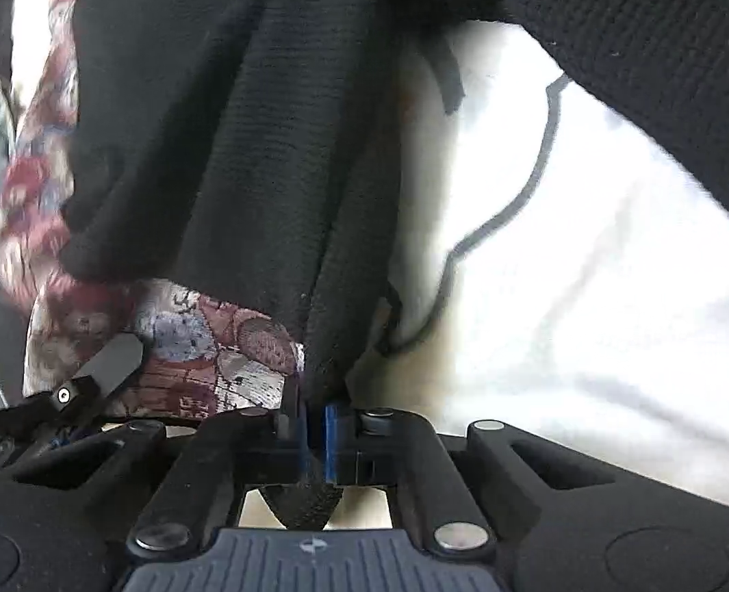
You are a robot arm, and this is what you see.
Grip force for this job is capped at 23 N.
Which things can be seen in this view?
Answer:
black knit fabric, reddish patterned cloth, white cloth with dark lines, gripper
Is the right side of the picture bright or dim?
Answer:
bright
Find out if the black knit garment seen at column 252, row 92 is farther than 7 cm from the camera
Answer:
yes
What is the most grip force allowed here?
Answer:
23 N
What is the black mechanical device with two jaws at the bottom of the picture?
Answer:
gripper
